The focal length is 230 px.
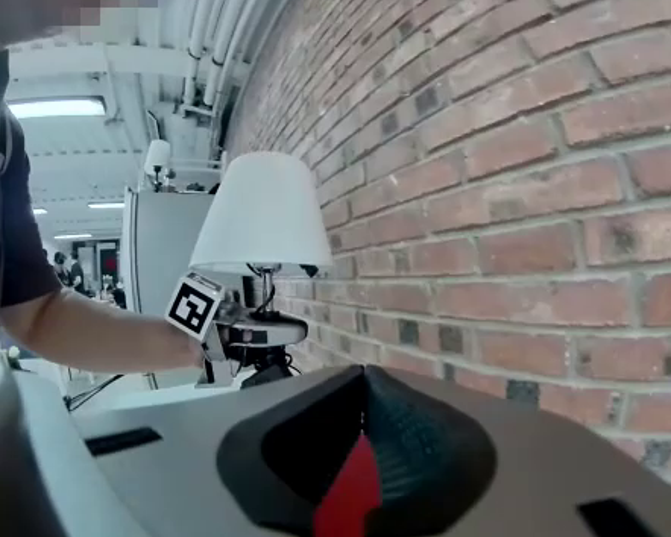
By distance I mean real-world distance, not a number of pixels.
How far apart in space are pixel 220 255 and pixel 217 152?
2.75 metres

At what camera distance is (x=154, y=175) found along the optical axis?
1.10m

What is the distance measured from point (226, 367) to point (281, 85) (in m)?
0.99

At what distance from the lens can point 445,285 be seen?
0.967ft

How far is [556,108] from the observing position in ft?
0.47

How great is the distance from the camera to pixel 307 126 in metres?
0.59

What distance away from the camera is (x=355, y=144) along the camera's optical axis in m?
0.42

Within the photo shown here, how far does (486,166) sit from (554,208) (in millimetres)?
95

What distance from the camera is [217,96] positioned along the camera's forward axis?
146.0 centimetres

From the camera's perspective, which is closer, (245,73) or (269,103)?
(269,103)

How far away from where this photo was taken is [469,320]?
0.27 metres

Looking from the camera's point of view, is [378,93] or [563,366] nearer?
[563,366]

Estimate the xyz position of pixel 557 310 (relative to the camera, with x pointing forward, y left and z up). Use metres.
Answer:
(0.175, -0.228, -0.048)

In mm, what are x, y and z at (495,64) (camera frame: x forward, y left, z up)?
(181, -193, 254)

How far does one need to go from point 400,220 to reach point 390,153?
0.12 meters

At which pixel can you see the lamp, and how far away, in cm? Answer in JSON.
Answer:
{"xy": [261, 213], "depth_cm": 25.7}

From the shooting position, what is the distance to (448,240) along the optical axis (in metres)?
0.28

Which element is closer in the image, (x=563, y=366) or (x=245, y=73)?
(x=563, y=366)
